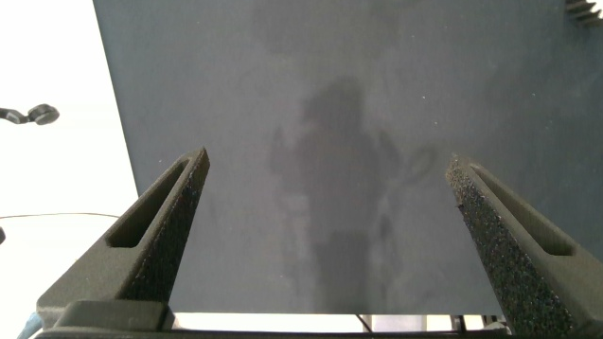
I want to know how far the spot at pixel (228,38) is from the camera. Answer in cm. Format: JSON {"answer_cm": 30.2}
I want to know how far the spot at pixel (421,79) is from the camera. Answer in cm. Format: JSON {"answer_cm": 29.4}
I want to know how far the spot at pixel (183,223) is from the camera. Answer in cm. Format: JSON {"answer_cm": 9.7}
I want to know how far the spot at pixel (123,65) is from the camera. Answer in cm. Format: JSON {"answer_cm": 32.0}
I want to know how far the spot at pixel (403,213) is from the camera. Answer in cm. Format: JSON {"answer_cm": 32.9}
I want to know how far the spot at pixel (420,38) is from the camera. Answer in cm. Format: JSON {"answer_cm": 28.6}
